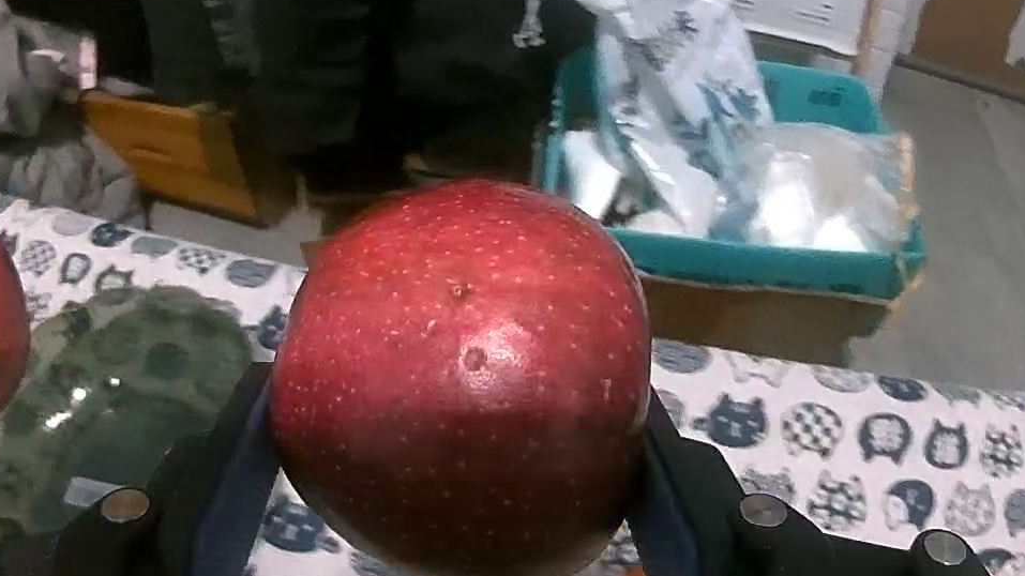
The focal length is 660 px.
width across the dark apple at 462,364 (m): 0.057
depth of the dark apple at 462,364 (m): 0.087
